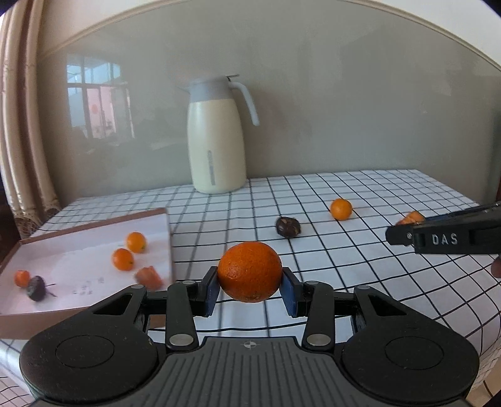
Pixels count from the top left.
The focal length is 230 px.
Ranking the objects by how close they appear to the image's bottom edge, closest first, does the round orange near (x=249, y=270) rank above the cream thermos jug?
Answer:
Yes
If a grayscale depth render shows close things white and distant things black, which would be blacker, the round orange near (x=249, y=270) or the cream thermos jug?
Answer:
The cream thermos jug
